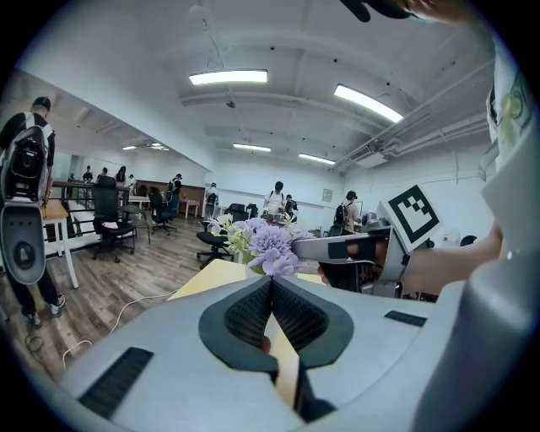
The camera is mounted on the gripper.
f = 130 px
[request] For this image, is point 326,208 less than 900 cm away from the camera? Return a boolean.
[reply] True
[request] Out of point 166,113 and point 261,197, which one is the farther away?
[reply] Point 261,197 is more distant.
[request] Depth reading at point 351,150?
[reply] It's roughly 407 cm from the lens.
